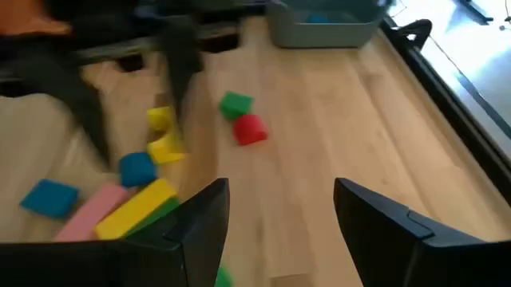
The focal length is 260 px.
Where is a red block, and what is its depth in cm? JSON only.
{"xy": [251, 132], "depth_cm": 30.9}
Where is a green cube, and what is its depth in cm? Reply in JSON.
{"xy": [236, 103], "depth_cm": 33.2}
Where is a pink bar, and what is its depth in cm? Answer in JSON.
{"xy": [110, 196], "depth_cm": 25.6}
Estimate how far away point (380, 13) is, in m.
0.415
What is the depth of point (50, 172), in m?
0.283
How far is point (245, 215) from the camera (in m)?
0.266
